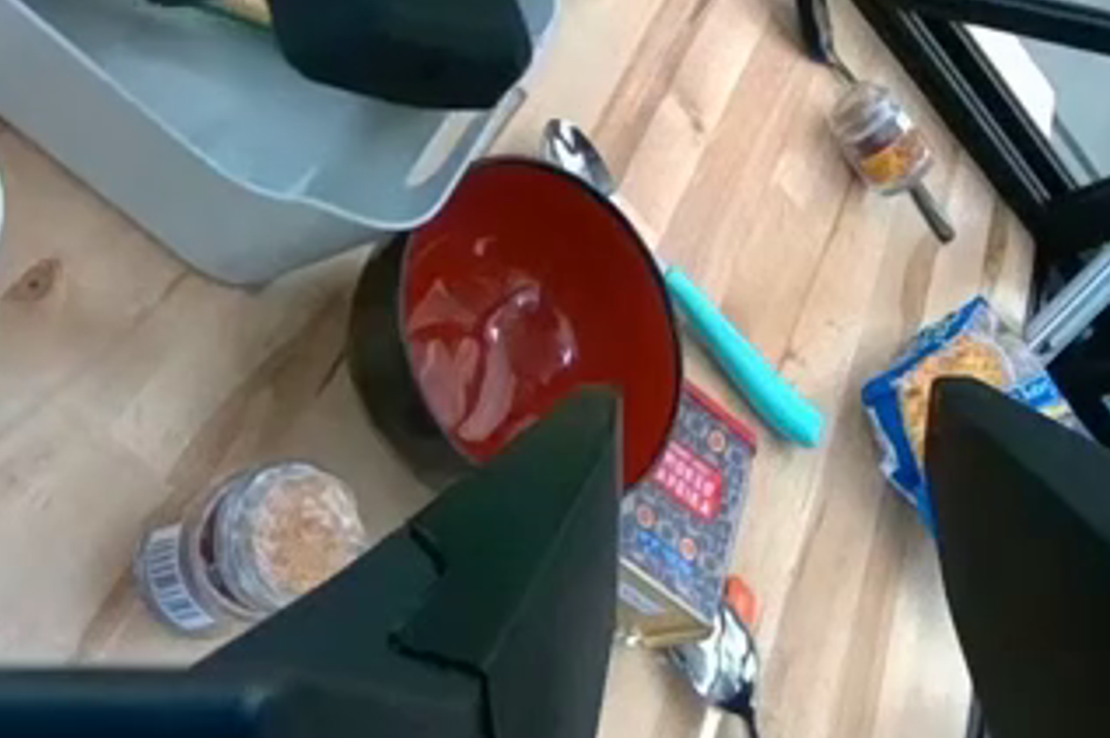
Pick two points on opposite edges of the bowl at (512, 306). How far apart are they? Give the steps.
True size ≈ 10.9 cm
Opposite edges: (356, 315), (675, 327)
Size in the image = √((675 - 356)² + (327 - 315)²) = 319 px
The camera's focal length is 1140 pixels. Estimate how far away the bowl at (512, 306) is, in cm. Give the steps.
Depth = focal length · true size / size in the image = 1140 · 10.9 / 319 = 39.0 cm
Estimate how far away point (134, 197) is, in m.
0.322
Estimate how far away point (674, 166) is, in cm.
53.2
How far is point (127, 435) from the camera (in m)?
0.313
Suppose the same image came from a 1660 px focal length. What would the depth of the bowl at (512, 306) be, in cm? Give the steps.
Depth = focal length · true size / size in the image = 1660 · 10.9 / 319 = 56.7 cm
